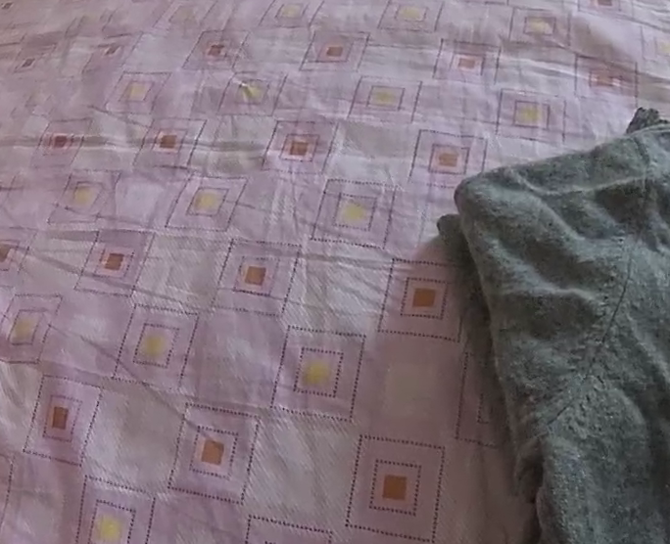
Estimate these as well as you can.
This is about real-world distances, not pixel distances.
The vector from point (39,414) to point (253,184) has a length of 0.155 m.
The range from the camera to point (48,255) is 0.376 m.
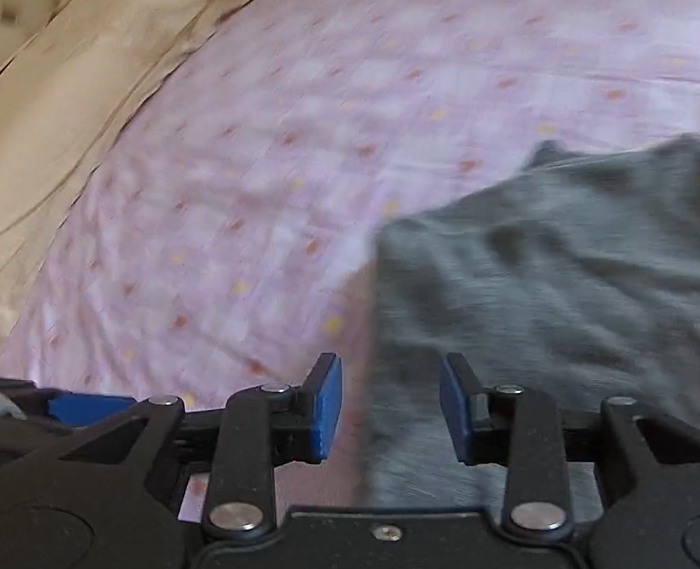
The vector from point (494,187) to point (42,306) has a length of 0.456 m.
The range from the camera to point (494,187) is 0.291 m.
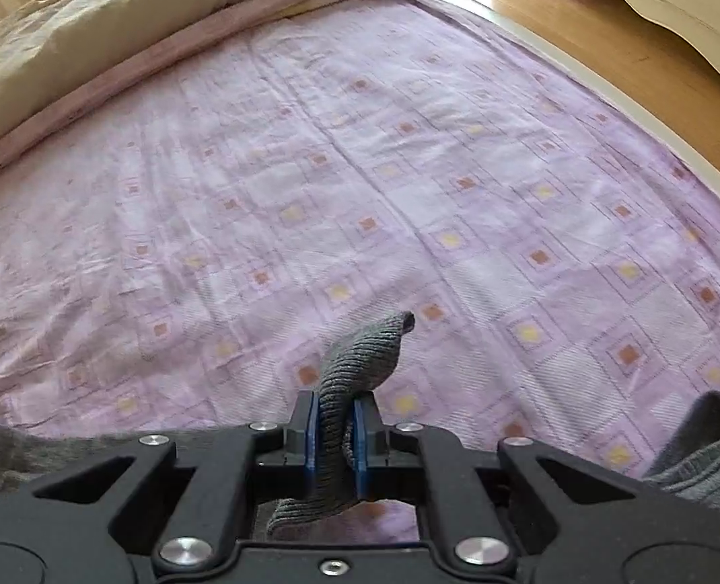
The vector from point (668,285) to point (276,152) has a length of 0.320 m.
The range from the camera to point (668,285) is 0.273 m.
